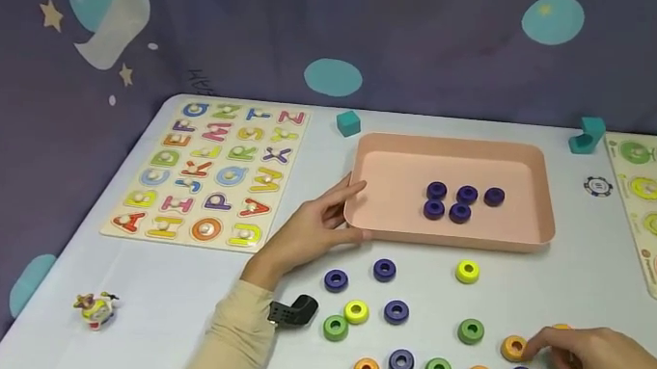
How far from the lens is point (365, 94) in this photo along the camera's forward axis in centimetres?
73.5

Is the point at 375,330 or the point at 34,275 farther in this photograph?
the point at 34,275

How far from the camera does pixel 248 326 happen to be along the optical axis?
475 mm

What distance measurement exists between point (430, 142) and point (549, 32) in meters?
0.23

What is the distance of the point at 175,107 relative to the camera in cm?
78.6

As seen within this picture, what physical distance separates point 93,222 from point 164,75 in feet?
0.94

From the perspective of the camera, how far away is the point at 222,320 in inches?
18.88

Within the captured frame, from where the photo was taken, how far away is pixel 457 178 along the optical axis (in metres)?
0.63

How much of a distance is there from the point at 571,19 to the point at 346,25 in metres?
0.29

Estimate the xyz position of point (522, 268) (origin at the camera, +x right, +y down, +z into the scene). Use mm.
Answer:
(246, 118, 551)

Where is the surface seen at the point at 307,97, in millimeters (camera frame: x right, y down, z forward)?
(-34, -161, 761)

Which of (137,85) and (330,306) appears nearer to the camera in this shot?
(330,306)

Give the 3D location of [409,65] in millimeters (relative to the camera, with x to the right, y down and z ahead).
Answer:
(123, -200, 669)

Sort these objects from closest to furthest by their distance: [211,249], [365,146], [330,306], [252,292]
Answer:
[252,292] → [330,306] → [211,249] → [365,146]

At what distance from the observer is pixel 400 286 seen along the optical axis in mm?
555

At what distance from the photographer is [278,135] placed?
2.398ft

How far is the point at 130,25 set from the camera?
0.67 m

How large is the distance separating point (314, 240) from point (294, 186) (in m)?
0.15

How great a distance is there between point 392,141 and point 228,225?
275 millimetres

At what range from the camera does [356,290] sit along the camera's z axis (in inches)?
22.05

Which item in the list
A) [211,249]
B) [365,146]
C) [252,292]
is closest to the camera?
[252,292]

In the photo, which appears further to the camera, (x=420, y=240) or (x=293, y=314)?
(x=420, y=240)

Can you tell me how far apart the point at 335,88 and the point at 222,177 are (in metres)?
0.24
